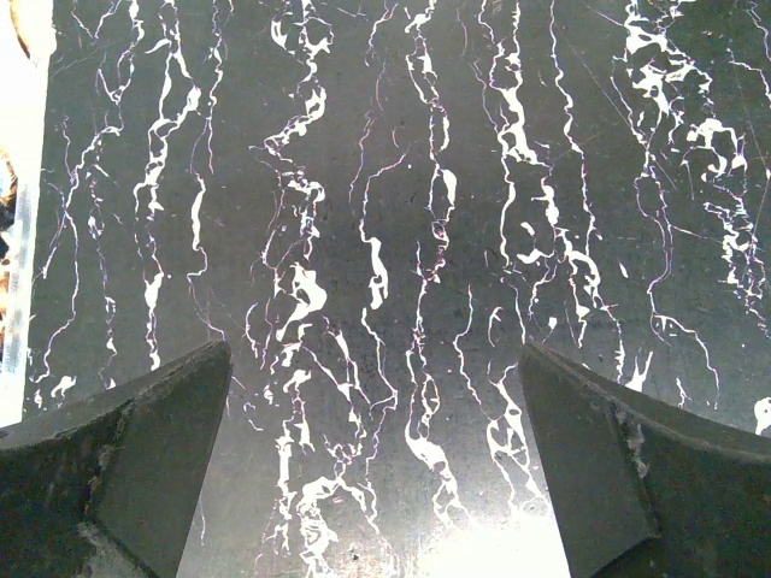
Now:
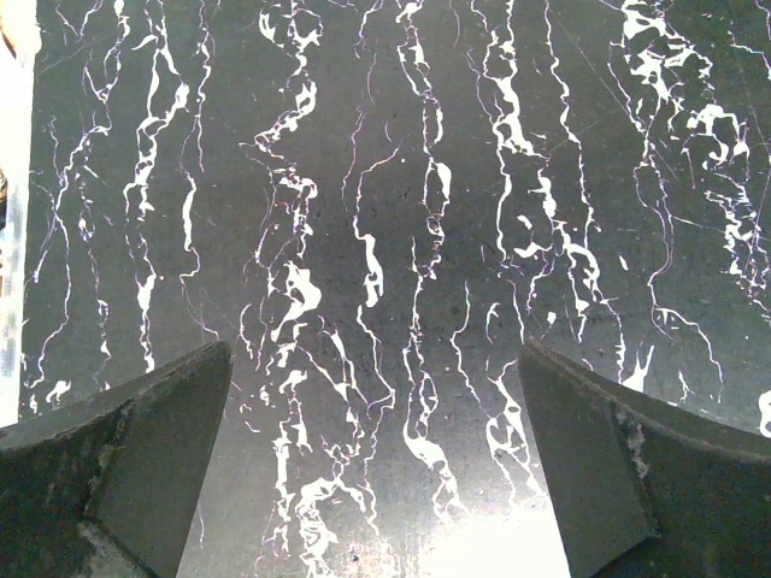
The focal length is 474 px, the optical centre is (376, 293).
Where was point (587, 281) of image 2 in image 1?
[588, 287]
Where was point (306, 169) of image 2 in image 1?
[314, 172]
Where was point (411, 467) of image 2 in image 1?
[412, 468]
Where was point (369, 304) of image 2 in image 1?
[373, 306]
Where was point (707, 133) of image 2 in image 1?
[706, 146]
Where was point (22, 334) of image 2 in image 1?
[28, 329]
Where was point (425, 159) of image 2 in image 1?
[432, 166]
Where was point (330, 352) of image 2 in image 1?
[334, 352]
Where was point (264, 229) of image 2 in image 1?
[271, 230]
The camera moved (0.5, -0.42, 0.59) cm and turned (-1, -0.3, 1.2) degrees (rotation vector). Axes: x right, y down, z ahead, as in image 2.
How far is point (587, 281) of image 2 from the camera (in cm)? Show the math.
Same point in image 1: (588, 287)
Lens distortion: small
With the camera's turn undone = (588, 287) rotated by (1, 0.3, -1.2) degrees = (591, 274)
Shift in y = 274 - 281 = -7 px, too small to triangulate
Estimated depth ~ 31.4 cm
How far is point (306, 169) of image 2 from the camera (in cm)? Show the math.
Same point in image 1: (314, 172)
Lens distortion: small
With the camera's turn undone = (314, 172) rotated by (1, 0.3, -1.2) degrees = (314, 165)
Shift in x = 314 - 306 = 8 px, too small to triangulate
Estimated depth ~ 35.6 cm
